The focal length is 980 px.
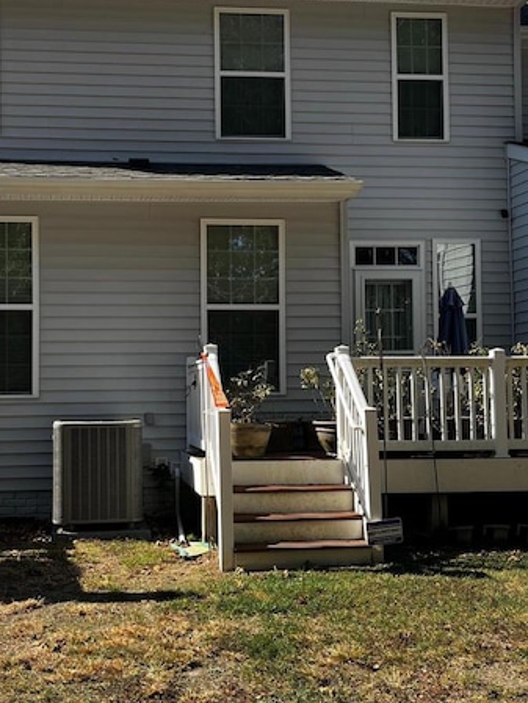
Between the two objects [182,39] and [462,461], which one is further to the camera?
[182,39]

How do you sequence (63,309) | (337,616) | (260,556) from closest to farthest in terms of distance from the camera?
(337,616), (260,556), (63,309)

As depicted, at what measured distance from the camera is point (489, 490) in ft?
29.1

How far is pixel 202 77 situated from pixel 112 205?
211cm

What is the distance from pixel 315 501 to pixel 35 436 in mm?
3398

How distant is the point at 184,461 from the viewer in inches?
402

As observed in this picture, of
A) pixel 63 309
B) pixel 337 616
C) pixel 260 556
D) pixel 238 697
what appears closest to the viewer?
pixel 238 697

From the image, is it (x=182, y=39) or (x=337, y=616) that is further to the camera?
(x=182, y=39)

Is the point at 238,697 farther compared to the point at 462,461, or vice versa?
the point at 462,461

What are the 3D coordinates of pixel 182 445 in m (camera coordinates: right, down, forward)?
(-0.87, 1.00, 10.39)

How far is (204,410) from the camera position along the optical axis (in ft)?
28.9

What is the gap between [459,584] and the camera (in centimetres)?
718

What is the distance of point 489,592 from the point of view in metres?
6.95

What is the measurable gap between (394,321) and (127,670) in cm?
701

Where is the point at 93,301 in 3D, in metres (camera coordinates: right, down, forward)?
(-1.82, -0.53, 10.30)

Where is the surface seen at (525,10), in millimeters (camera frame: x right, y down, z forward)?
(3326, -4362, 12692)

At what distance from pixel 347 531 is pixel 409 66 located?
20.2 ft

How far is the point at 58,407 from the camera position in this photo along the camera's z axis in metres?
10.2

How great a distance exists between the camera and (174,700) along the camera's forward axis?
4620mm

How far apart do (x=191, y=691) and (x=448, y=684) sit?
1.29 m

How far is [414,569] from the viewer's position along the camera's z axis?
7.66 metres

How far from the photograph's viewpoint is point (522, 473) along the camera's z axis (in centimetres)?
889

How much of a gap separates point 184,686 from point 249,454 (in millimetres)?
4119
